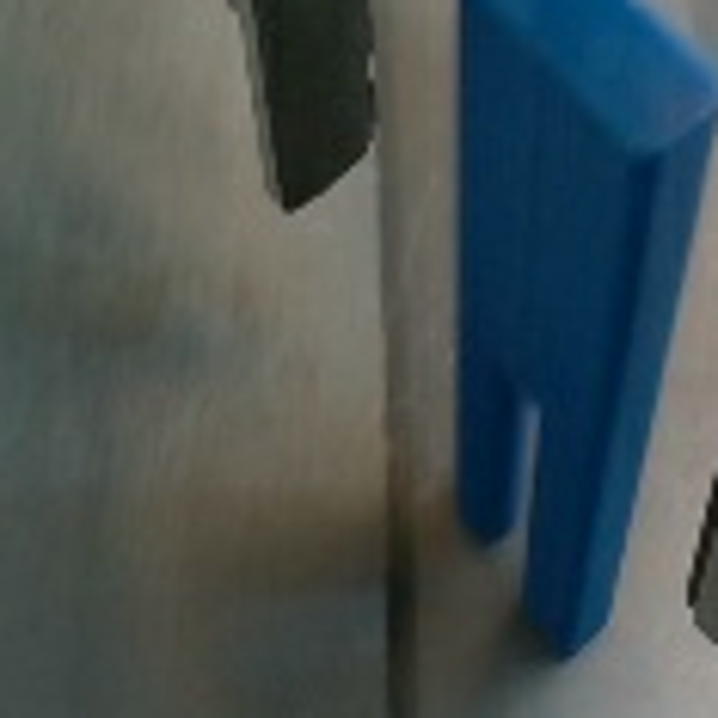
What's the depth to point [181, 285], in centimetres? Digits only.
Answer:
18.3
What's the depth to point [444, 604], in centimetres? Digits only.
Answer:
19.6
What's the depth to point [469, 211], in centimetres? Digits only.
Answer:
14.9
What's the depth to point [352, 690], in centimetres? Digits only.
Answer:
17.1
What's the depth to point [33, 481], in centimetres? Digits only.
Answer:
14.7
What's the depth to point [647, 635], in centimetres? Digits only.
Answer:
18.8
